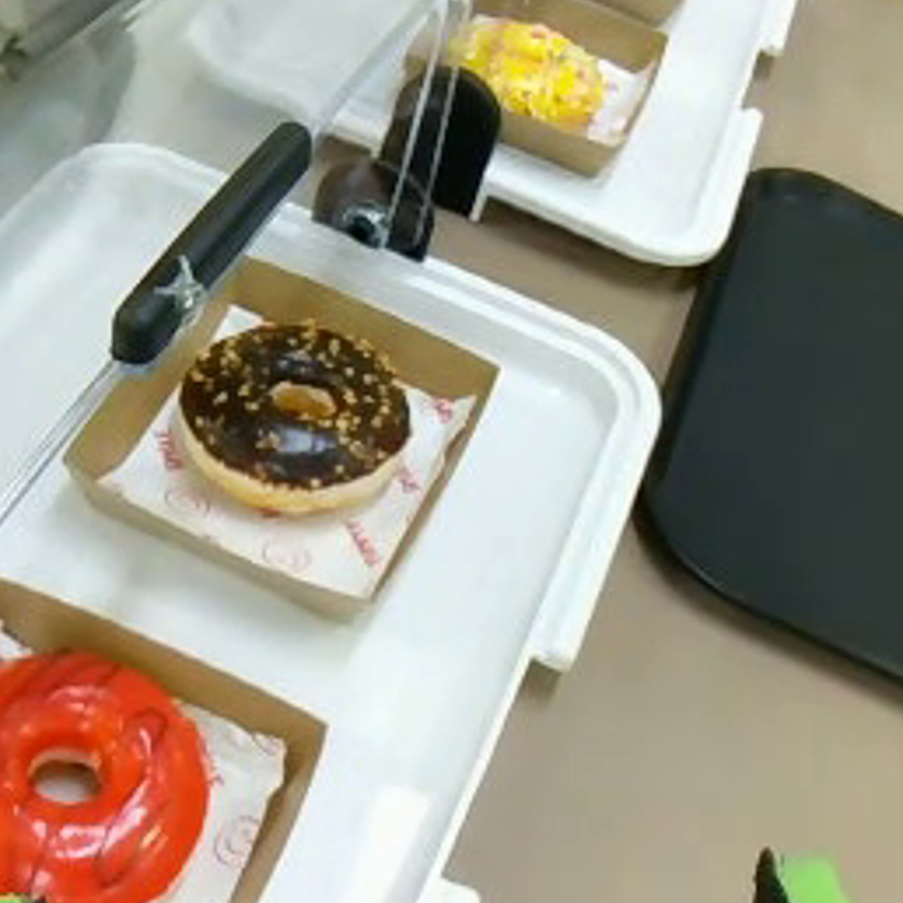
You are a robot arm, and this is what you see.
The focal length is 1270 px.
Which of the chocolate donut @ (288,404) or the black handle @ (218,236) could the wrist camera touch with a longer straight move? the chocolate donut
If the robot was trying to centre the red-glazed donut @ (103,855), did its aim overshoot to the left? no
If the robot shifts sideways to the camera's left, does it go toward or away from the black tray @ (887,470)? away from
To centre the chocolate donut @ (288,404) in the frame, would a right or left pan of the camera help? left
Suppose a radar at the camera lens pinged once. Would the echo off the black handle arrive after the echo off the chocolate donut @ (288,404)? no
Would the centre of the photo get closer to the black handle if the black handle were nudged slightly leftward? no
